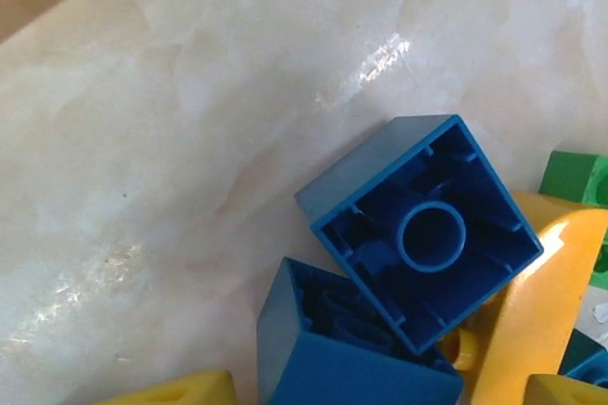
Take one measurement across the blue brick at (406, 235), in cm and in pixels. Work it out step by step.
Actual span ≈ 3.1 cm
Edge pixels: (352, 279), (492, 168)
Apparent span = √((492 − 352)² + (279 − 168)²) = 179 px
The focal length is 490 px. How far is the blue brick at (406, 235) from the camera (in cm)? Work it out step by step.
Distance = focal length × actual span / apparent span = 490 × 3.1 / 179 = 8.5 cm
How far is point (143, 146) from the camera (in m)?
0.112
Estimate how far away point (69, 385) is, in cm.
11.7
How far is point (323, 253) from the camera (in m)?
0.126
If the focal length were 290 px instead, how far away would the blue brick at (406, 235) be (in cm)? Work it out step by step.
Distance = focal length × actual span / apparent span = 290 × 3.1 / 179 = 5.0 cm
